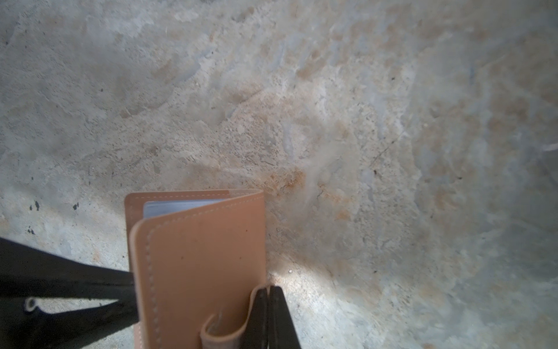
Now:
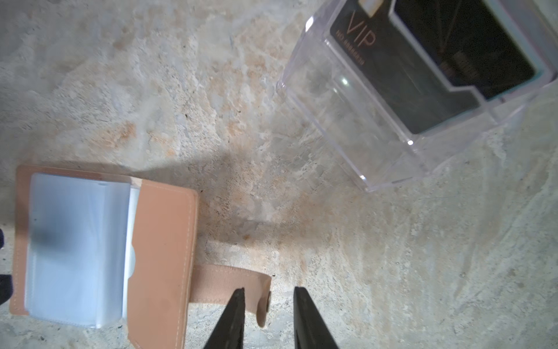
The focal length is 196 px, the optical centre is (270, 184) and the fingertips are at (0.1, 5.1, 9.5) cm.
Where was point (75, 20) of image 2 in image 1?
[258, 42]
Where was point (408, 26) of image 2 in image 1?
out of view
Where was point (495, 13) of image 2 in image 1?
out of view
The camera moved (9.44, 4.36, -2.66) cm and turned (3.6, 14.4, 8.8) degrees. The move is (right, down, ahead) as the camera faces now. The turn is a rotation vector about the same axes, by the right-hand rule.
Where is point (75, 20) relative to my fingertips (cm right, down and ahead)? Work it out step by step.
Same point in image 1: (258, 42)
Lens distortion: small
Without the rotation = (258, 42) rotated by (-3.6, -14.4, -8.8) degrees = (187, 59)
Parallax in x = 187 - 75 = 112 px
Pixels from centre = 187 - 270 = -83 px
Depth = (focal length · move right - pixels from centre · move ahead) / parallax = (196 · 9.44 - (-83) · (-2.66)) / 112 = (1850.24 - 220.78) / 112 = 1629.46 / 112 = 14.5 cm
Right of the camera ≈ -14.4 cm
Down from the camera ≈ -11.4 cm
From the fingertips = (right, down, depth) - fingertips = (-14.4, -11.4, 14.5) - (0.1, 5.1, 9.5) = (-14.5, -16.5, 5.0) cm
If I closed now, would that point be between the fingertips? no
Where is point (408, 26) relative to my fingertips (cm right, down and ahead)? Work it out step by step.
Same point in image 1: out of view, so can't triangulate
Estimated depth ≈ 9.9 cm
Right of the camera ≈ 7.0 cm
Down from the camera ≈ -7.5 cm
From the fingertips = (right, down, depth) - fingertips = (7.0, -7.5, 9.9) - (0.1, 5.1, 9.5) = (6.9, -12.6, 0.4) cm
If I closed now, would that point be between the fingertips? no
